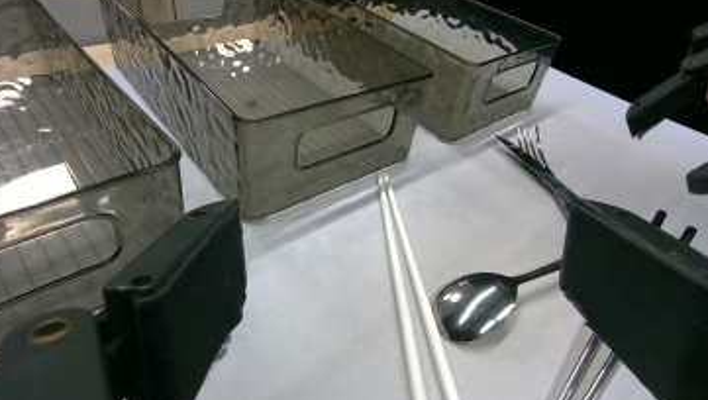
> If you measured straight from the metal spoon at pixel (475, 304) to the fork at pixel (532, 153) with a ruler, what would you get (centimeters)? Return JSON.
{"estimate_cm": 20.3}
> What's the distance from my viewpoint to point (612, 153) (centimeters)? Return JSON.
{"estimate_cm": 40.7}
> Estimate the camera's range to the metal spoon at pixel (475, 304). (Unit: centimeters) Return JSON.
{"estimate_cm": 23.7}
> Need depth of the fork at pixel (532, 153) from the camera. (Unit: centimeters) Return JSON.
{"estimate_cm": 38.4}
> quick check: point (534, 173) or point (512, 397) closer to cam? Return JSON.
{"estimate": "point (512, 397)"}
